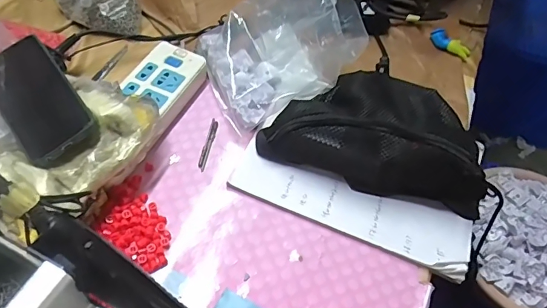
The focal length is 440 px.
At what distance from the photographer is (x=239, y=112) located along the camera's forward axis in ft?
1.961

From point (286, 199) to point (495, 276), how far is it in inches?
20.06

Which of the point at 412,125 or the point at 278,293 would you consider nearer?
the point at 278,293

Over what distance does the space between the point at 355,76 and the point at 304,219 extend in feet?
0.702

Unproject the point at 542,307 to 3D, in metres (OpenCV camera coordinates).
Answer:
(0.500, 0.284, 0.816)

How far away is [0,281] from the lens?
0.364 metres

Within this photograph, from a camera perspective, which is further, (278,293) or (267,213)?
(267,213)

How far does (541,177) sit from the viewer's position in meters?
1.000

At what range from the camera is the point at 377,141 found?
0.516 meters

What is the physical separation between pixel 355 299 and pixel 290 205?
5.11 inches

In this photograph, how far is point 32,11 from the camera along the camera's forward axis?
716 millimetres

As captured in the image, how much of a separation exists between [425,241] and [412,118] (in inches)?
5.80

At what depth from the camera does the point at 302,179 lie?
1.828 ft

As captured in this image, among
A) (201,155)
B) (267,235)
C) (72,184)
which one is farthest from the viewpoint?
(201,155)

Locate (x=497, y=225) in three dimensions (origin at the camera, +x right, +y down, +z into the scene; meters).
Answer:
(0.444, 0.141, 0.870)

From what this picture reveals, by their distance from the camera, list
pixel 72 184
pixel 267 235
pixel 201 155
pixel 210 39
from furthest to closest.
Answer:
pixel 210 39, pixel 201 155, pixel 267 235, pixel 72 184

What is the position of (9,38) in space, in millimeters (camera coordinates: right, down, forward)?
(-343, -150, 572)

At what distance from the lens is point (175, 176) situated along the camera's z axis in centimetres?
54.6

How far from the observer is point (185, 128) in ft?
1.954

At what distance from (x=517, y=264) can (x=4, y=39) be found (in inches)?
36.20

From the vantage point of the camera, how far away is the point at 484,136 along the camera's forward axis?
1991mm

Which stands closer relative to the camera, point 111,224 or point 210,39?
point 111,224

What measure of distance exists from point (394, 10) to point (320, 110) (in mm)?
414
